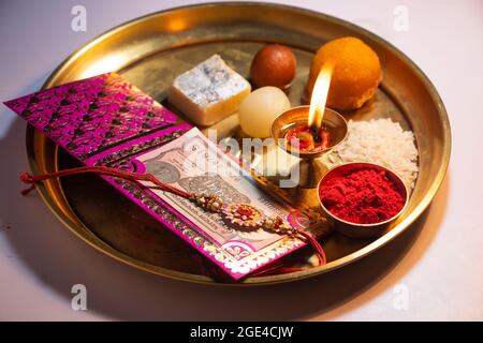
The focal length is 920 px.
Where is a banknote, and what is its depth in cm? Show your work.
Position in the image: (227, 185)
Endpoints: (160, 147), (282, 254)
Size in pixels = √((282 - 160)² + (254 - 147)²) = 162 px
True size ≈ 9.5 cm
Depth = focal length · true size / size in pixels = 920 · 9.5 / 162 = 54.0 cm
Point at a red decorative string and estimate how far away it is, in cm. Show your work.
Position in the image: (160, 185)
Endpoints: (23, 173), (323, 250)
Size in pixels = √((323 - 23)² + (250 - 173)²) = 310 px
True size ≈ 18.0 cm
Depth = focal length · true size / size in pixels = 920 · 18.0 / 310 = 53.4 cm
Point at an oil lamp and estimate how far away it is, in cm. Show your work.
Position in the image: (310, 132)
Endpoints: (299, 187), (325, 64)
Size in pixels = √((325 - 299)² + (187 - 64)²) = 126 px
True size ≈ 7.5 cm
Depth = focal length · true size / size in pixels = 920 · 7.5 / 126 = 54.8 cm
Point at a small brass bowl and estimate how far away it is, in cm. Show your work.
Position in the image: (356, 226)
Endpoints: (333, 167), (384, 232)
Size in pixels = √((384 - 333)² + (232 - 167)²) = 83 px
True size ≈ 4.5 cm
Depth = focal length · true size / size in pixels = 920 · 4.5 / 83 = 49.9 cm
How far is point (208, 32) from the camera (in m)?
0.660
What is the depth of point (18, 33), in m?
0.688
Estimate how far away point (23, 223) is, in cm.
54.3
